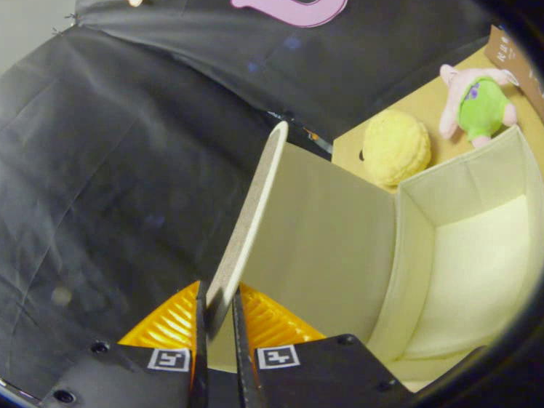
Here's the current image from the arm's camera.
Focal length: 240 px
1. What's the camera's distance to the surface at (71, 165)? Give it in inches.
17.7 in.
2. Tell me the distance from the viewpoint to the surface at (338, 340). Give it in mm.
74 mm.
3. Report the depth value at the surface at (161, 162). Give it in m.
0.582 m.
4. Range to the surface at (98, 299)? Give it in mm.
418 mm.
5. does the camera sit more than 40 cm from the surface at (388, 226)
No.
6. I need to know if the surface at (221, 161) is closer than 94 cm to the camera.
Yes.
